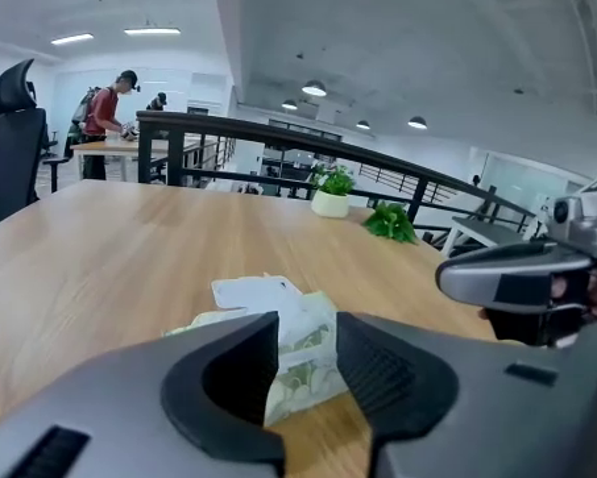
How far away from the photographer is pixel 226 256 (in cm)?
35.0

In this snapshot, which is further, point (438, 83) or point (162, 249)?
point (438, 83)

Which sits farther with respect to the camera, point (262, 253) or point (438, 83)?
point (438, 83)

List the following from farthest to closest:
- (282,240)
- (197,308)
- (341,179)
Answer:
(341,179), (282,240), (197,308)

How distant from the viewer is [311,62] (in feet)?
11.410

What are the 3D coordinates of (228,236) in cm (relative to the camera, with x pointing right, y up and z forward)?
(-14.8, 0.4, 41.2)

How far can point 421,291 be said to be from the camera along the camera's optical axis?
351 millimetres

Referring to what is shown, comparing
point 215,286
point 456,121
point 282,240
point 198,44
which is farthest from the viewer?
point 456,121

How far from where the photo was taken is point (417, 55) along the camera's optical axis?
251.2cm

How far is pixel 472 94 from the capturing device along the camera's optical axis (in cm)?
287.6

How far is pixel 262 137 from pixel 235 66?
3281mm

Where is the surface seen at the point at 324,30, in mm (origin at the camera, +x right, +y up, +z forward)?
(435, 3742, 2458)

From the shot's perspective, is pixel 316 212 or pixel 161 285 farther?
pixel 316 212

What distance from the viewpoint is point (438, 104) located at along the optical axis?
3.744m

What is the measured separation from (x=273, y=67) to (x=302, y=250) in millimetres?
5445

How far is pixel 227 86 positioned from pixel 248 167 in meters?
2.501

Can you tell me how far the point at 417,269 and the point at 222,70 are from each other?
541.1cm

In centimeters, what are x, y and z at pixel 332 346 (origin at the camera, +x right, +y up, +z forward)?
(2.7, -8.9, 15.4)

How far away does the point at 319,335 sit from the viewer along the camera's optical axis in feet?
0.528

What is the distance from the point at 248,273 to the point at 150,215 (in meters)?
0.305

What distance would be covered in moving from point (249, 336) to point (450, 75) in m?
5.333

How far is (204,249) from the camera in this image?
35.2cm

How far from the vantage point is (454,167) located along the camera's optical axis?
4596 millimetres
